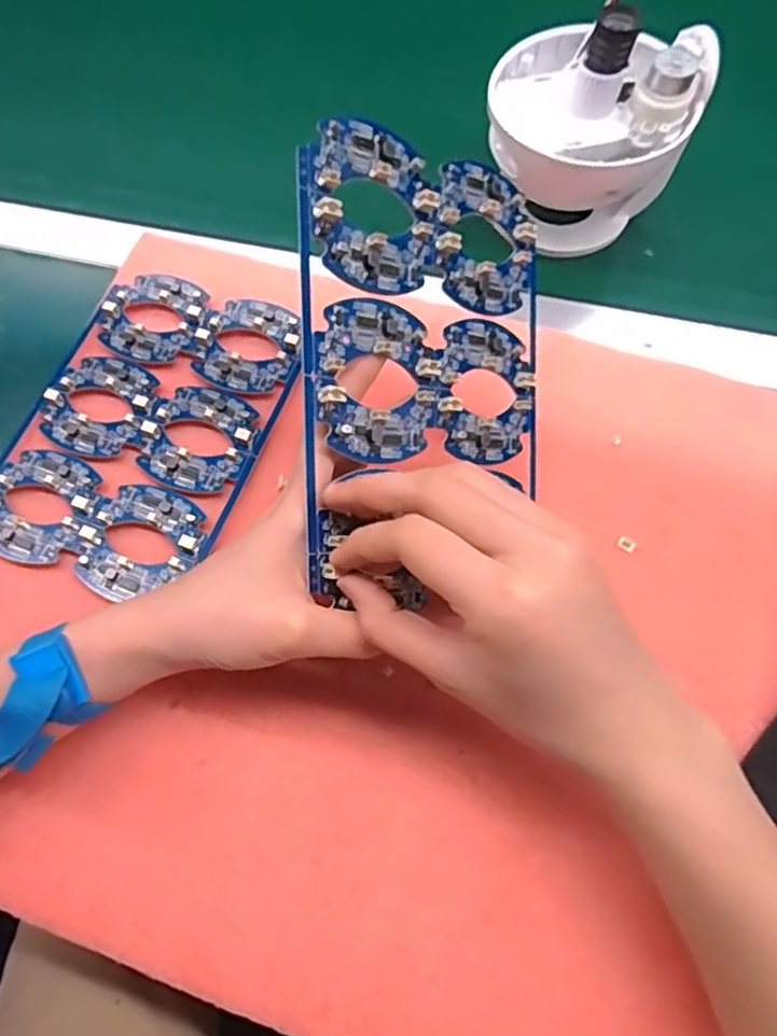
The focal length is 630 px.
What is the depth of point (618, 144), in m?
0.354
